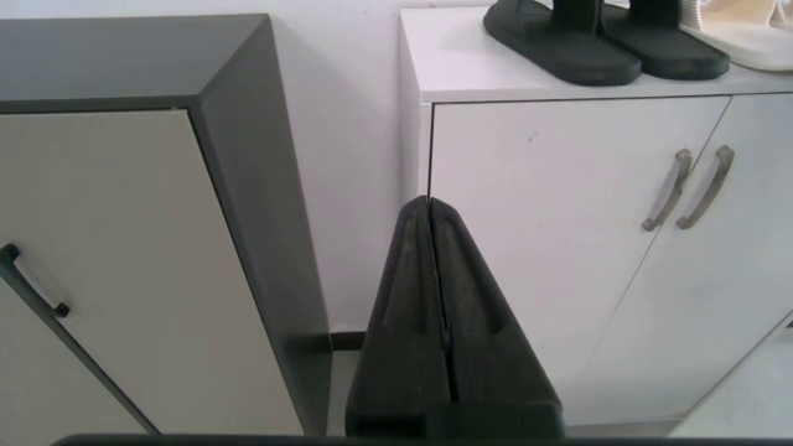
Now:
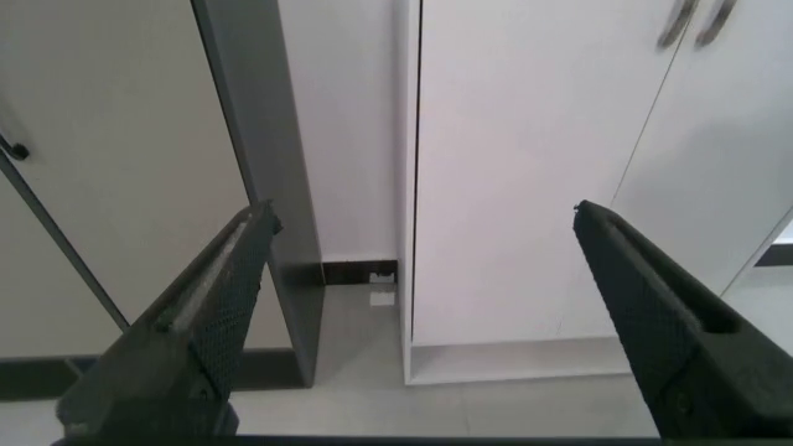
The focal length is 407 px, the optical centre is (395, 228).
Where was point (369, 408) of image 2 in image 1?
out of view
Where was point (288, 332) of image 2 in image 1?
[300, 420]
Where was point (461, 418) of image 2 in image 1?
out of view
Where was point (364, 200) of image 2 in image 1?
[369, 273]
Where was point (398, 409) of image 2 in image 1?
out of view
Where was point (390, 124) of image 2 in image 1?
[395, 211]
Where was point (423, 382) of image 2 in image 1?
out of view
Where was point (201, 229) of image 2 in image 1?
[221, 351]
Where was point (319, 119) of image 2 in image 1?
[326, 208]
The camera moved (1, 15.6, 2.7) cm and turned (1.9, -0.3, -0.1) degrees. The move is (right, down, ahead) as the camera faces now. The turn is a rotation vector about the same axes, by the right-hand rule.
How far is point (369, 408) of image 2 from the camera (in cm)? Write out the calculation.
Same point in image 1: out of view, so can't triangulate
Depth by eye ≈ 59.3 cm
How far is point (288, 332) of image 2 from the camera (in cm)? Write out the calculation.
Same point in image 1: (300, 420)
Lens distortion: small
Corrected for the turn = (300, 420) rotated by (-1.9, 0.3, 0.1) degrees = (300, 436)
Disparity in y = 436 − 332 = 104 px
Pixels from centre = 436 − 228 = 208 px
Depth = (focal length × move down − pixels from centre × move ahead) / disparity = (407 × 15.6 − 208 × 2.7) / 104 = (6349.2 − 561.6) / 104 = 5787.6 / 104 = 55.7 cm
